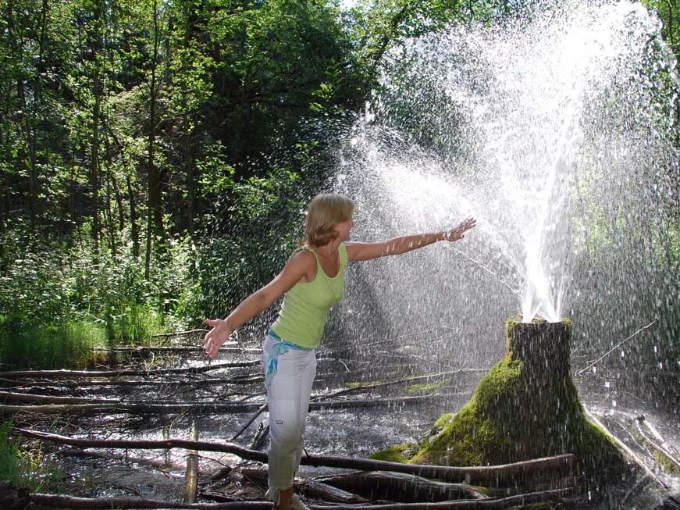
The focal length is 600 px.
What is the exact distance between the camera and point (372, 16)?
18.1m

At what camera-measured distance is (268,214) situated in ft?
49.6

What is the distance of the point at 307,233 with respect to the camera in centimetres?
356

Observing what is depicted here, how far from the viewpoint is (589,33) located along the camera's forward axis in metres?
8.42

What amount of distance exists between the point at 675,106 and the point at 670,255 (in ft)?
10.7

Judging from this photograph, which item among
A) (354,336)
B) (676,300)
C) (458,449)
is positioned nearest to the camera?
(458,449)

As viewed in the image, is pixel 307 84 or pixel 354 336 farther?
pixel 307 84

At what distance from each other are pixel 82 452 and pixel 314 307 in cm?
329

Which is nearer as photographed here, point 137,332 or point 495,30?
point 137,332

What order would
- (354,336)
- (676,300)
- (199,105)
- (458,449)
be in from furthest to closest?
1. (199,105)
2. (354,336)
3. (676,300)
4. (458,449)

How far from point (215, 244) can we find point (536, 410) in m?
11.9

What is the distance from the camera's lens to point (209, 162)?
51.8ft

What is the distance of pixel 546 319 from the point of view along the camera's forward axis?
490cm

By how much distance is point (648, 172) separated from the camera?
12032 mm

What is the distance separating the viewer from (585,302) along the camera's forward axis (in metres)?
10.9

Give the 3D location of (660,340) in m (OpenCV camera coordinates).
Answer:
(4.86, 1.29, 8.93)

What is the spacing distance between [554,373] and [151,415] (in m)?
4.42

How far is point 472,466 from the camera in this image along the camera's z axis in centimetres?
415

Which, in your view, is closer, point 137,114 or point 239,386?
point 239,386

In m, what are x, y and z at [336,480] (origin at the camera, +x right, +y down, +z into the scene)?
(-0.02, 1.56, 4.15)

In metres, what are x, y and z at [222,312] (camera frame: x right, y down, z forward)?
(-2.70, 1.32, 14.09)

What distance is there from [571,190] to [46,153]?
15.4 m

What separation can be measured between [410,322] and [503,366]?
24.1ft
